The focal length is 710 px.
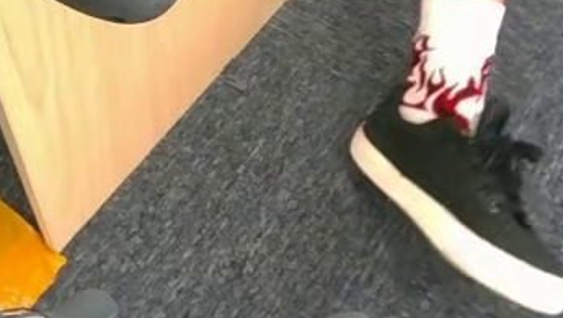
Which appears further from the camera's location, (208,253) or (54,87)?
(208,253)

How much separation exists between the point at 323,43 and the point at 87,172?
1.254 ft

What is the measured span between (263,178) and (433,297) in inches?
8.82

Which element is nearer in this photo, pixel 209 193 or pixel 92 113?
pixel 92 113

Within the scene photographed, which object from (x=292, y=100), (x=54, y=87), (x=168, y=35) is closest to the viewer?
(x=54, y=87)

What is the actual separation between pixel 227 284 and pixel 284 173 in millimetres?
150

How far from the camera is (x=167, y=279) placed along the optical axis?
0.733 meters

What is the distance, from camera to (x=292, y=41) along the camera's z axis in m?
0.910

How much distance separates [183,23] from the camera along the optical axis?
2.214 feet

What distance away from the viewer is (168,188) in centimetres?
78.4

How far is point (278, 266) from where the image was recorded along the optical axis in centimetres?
76.3

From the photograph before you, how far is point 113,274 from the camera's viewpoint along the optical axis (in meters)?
0.725

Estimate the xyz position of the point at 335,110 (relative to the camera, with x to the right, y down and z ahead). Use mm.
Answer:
(62, -60, 872)

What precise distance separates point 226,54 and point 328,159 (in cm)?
17.4

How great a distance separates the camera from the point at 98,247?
28.98 inches

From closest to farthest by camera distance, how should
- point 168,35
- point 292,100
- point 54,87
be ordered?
point 54,87 < point 168,35 < point 292,100

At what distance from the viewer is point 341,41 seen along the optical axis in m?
0.923

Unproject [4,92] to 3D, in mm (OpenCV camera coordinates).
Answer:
(-192, -46, 466)

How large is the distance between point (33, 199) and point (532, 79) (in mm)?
651

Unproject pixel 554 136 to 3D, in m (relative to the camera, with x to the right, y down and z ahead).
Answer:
(0.329, -0.028, 0.908)

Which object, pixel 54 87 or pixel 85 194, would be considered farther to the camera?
pixel 85 194

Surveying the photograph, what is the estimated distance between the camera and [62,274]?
28.16 inches

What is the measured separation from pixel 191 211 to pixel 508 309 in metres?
0.356
